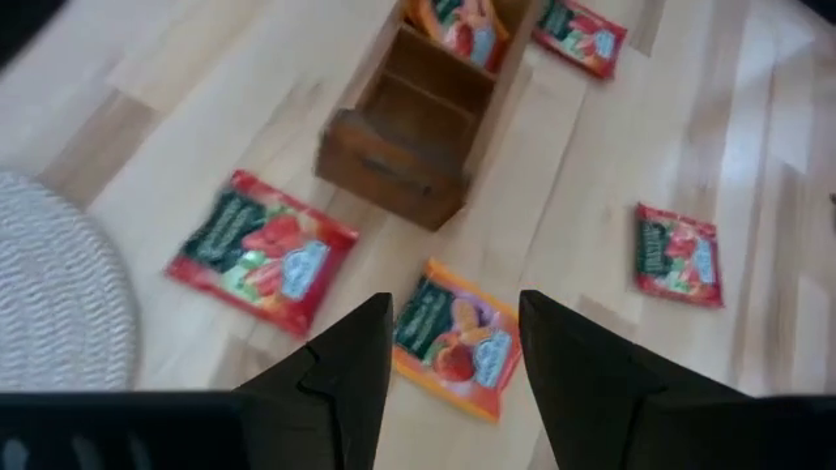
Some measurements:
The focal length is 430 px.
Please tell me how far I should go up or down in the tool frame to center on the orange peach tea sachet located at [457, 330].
2.9 inches down in the tool frame.
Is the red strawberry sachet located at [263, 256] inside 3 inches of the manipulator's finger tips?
Nope.
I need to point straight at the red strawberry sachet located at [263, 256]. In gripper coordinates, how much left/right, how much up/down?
You'd move 3.6 inches left and 1.1 inches down.
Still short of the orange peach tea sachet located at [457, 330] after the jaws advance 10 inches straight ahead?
Nope.
